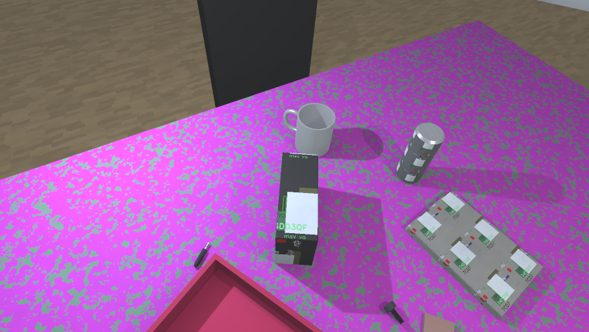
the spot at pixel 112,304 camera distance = 21 in
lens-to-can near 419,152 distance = 25 in
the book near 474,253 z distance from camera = 24 in
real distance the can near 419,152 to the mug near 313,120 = 9 in
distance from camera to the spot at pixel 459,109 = 34 in
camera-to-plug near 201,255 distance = 23 in
